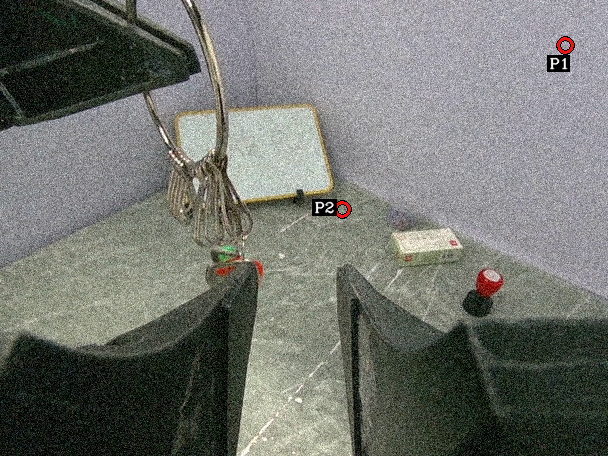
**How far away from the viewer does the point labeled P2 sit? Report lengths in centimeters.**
It's 77.6 centimeters away.

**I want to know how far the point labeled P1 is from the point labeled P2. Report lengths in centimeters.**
It comes to 44.6 centimeters.

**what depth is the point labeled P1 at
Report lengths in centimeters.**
About 50.8 centimeters.

